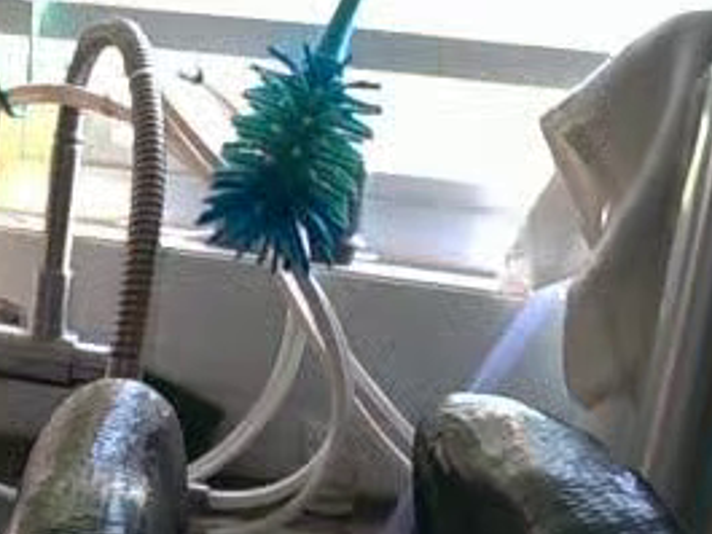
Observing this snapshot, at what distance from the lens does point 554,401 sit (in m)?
0.57

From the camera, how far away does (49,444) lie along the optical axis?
0.09m

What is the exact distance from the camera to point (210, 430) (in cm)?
60.5

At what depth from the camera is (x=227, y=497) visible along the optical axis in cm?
42.4

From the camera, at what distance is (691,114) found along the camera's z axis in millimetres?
436

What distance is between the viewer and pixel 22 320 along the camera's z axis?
1.930 feet

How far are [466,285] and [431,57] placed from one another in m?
0.13

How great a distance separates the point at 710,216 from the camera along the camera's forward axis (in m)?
0.36

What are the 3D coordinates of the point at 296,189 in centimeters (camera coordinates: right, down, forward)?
(-2.4, -3.0, 42.5)

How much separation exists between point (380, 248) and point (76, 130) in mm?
187

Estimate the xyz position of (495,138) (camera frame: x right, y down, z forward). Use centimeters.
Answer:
(7.5, -7.1, 63.0)

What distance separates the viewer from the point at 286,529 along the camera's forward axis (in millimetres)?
552

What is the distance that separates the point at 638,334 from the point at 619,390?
2.6cm

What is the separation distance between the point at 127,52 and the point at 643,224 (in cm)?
21.9

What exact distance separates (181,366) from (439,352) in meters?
0.14

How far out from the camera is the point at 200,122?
1.575ft

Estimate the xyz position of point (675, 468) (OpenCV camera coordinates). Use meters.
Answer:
(0.102, 0.066, 0.364)

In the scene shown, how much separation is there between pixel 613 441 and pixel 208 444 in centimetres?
23.6
